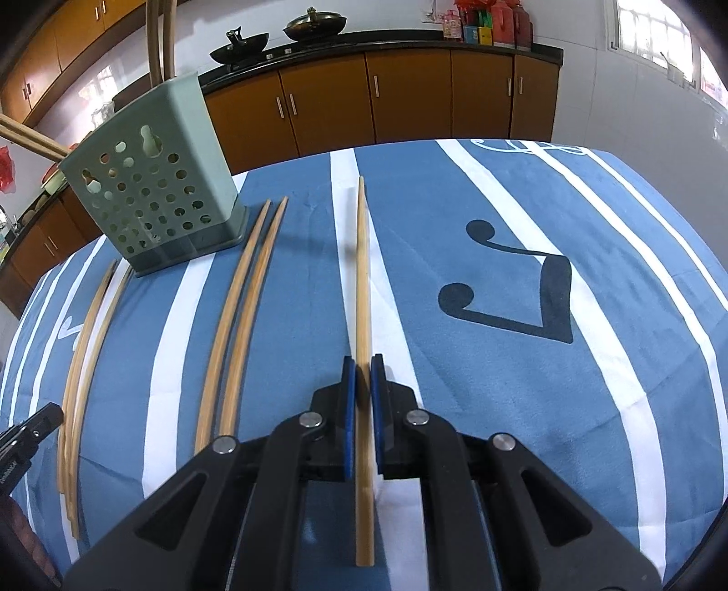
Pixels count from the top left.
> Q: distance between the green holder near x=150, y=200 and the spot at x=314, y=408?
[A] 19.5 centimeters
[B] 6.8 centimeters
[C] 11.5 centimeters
A
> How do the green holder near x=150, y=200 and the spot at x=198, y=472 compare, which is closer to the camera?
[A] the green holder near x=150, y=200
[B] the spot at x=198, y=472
B
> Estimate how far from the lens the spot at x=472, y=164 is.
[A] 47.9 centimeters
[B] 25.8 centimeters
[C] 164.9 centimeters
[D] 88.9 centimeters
B
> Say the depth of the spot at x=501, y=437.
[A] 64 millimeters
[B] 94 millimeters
A
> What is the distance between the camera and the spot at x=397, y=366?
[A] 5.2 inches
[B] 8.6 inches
A
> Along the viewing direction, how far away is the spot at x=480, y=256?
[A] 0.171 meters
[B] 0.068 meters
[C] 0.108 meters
A
